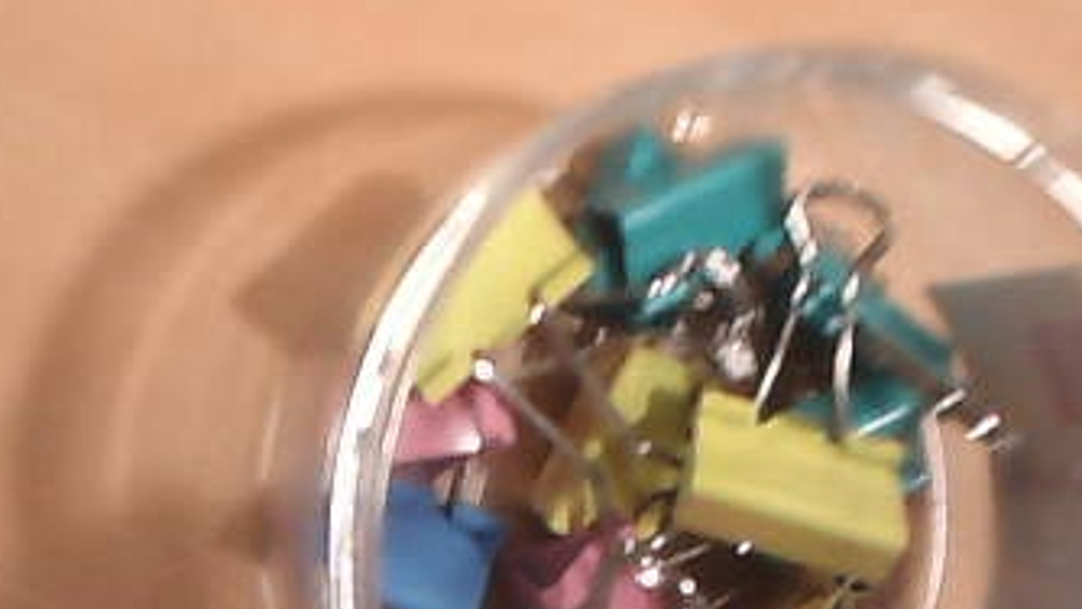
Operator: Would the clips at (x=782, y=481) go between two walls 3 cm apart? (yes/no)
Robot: yes
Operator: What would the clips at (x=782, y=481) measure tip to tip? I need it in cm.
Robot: 2.7 cm
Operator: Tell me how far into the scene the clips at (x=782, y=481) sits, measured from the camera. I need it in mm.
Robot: 169 mm
